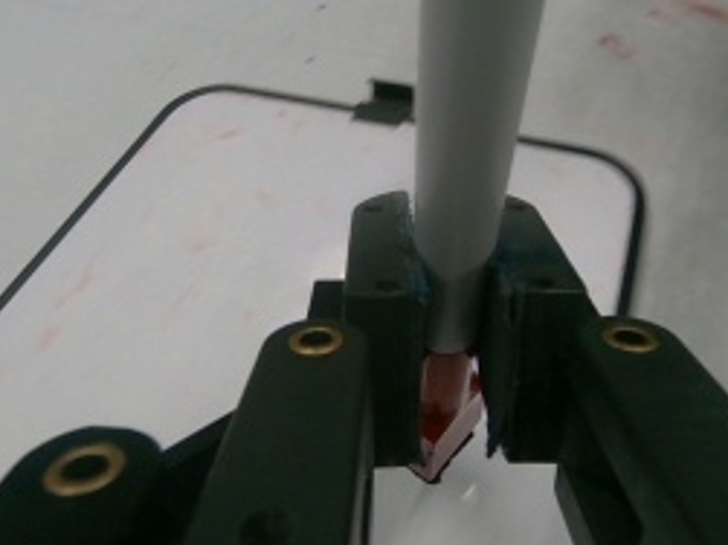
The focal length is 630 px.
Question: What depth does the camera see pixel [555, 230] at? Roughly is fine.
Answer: 17cm

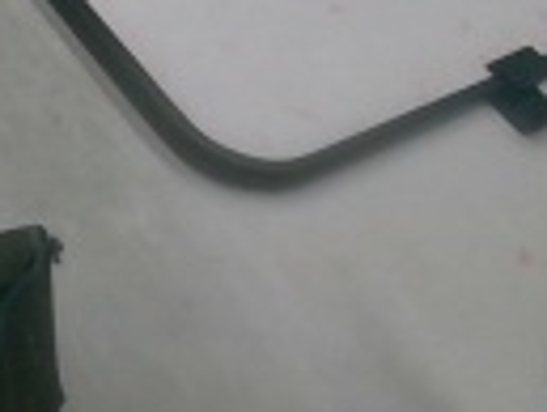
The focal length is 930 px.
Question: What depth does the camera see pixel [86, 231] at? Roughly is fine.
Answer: 15cm

